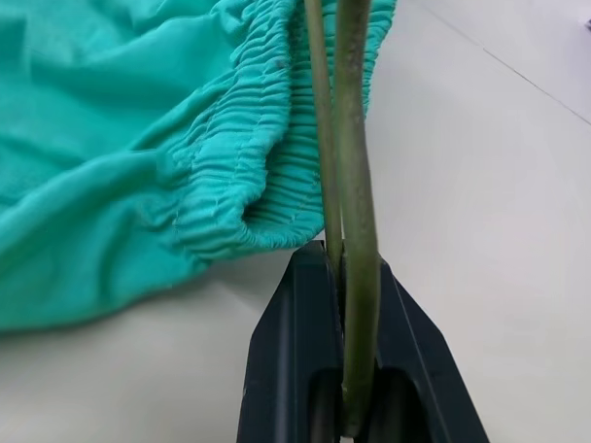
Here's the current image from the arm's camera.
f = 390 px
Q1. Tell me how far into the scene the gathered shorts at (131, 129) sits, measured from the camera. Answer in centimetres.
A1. 10.9 centimeters

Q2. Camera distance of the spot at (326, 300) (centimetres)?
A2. 6.7 centimeters

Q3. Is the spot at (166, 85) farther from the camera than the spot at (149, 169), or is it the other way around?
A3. the spot at (166, 85)

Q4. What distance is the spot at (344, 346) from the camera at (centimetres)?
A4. 6.1 centimeters

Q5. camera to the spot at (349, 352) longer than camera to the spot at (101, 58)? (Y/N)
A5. N

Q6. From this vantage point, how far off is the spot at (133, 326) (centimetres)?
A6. 9.2 centimeters

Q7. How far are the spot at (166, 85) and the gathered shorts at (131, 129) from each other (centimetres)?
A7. 1.7 centimeters

